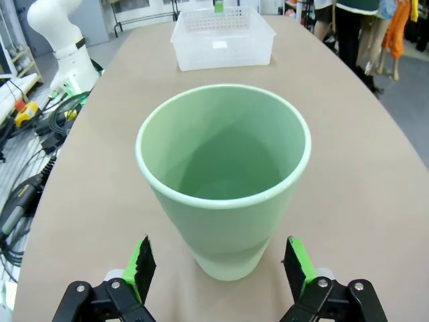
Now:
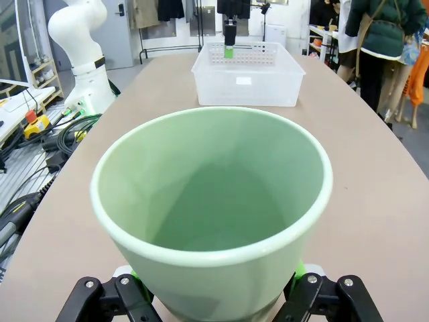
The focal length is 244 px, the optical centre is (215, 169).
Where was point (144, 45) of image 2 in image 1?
[118, 19]
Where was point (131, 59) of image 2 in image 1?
[106, 34]
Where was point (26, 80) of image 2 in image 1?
[9, 72]
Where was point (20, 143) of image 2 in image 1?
[12, 132]
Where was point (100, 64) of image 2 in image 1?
[81, 45]
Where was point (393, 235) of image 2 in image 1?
[363, 172]
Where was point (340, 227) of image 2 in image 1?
[313, 166]
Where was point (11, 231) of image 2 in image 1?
[19, 215]
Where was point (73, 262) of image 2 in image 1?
[87, 222]
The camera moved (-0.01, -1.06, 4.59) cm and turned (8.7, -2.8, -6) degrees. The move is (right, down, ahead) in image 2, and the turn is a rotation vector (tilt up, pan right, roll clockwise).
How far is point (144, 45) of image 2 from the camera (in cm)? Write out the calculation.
In image 1: (118, 19)
Lens distortion: too large to triangulate
Depth ≈ 351.5 cm
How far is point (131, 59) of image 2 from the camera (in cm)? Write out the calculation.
In image 1: (106, 34)
Lens distortion: too large to triangulate
Depth ≈ 330.3 cm
